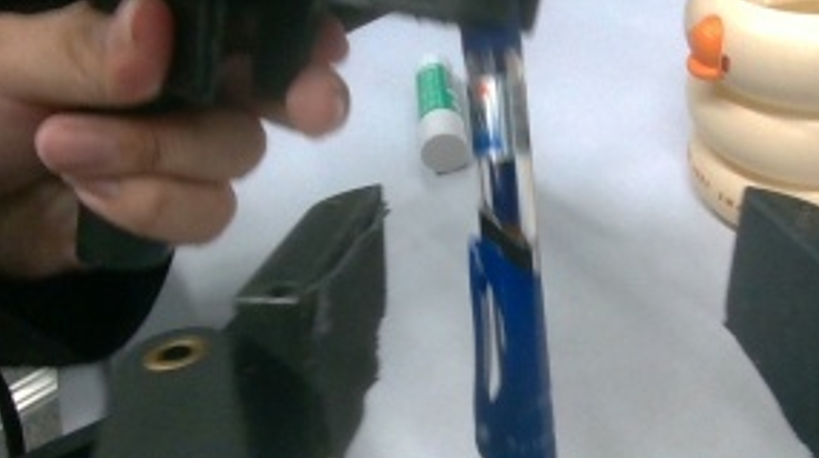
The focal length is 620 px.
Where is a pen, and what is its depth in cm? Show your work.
Position in the image: (514, 399)
Edge pixels: (470, 271), (536, 268)
Size in pixels = √((536 - 470)² + (271 - 268)²) = 66 px
True size ≈ 1.3 cm
Depth = focal length · true size / size in pixels = 620 · 1.3 / 66 = 12.2 cm
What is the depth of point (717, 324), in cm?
23.3
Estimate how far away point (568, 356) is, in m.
0.237
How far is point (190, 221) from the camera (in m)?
0.181
